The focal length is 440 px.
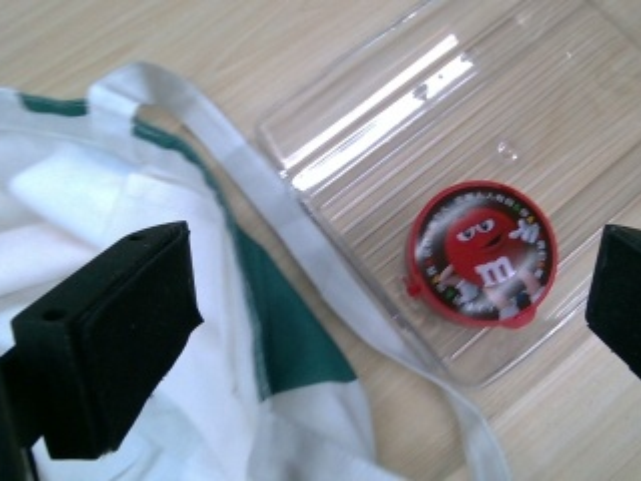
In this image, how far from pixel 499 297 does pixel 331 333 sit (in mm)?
115

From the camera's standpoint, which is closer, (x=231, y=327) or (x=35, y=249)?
(x=231, y=327)

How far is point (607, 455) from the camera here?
233mm

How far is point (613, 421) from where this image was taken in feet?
0.774

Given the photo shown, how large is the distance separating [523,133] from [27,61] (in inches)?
13.70

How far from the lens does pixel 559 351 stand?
0.246 m

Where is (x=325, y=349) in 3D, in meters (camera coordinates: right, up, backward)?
(0.003, -0.054, -0.214)

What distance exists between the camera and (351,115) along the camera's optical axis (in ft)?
0.952

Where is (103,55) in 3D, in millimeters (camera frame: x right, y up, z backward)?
(-152, 131, -320)

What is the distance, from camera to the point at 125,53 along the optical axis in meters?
0.318

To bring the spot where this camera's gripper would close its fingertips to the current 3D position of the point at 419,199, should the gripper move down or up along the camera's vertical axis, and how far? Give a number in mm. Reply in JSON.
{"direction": "up", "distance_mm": 28}

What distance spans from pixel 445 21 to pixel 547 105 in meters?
0.093

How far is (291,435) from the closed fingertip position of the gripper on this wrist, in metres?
0.088

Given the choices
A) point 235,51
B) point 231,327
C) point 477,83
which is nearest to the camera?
point 231,327

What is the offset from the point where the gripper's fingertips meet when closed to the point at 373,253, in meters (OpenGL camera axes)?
(0.013, -0.006, -0.159)

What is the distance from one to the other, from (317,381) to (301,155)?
149 mm

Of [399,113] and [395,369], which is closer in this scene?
[395,369]

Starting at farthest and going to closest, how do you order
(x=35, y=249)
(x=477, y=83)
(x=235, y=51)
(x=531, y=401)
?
(x=235, y=51)
(x=477, y=83)
(x=35, y=249)
(x=531, y=401)

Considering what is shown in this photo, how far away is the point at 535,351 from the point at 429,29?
226 mm

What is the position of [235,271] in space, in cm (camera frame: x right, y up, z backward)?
(-3.8, -1.4, -20.3)

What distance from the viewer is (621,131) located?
0.882 feet

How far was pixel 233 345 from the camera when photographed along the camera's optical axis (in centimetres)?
20.3

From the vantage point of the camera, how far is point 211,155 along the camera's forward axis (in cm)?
29.3

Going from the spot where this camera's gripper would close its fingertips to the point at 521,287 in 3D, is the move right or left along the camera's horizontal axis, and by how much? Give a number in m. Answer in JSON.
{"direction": "right", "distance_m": 0.065}

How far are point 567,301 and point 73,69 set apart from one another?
36.6 cm

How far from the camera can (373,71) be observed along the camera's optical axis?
0.969 ft
